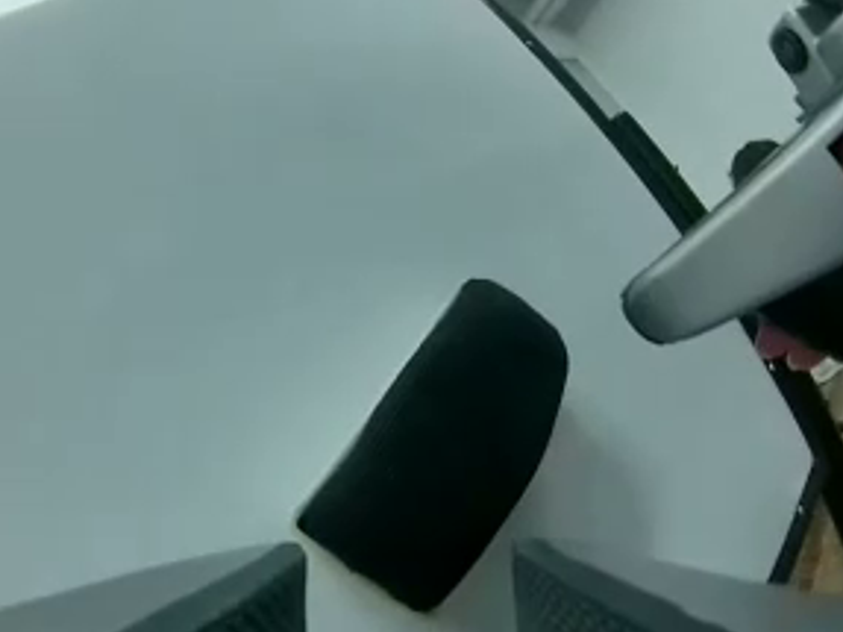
Input: How far does the camera sit from the whiteboard?
A: 3 centimeters B: 6 centimeters C: 13 centimeters
Output: C
Input: Does the width of the eraser exceed 7.5 centimeters?
A: Yes B: No
Output: B
Input: Between the whiteboard seen at column 7, row 251 and the eraser seen at column 439, row 445, what's the distance?
A: 12 centimeters B: 17 centimeters
Output: B
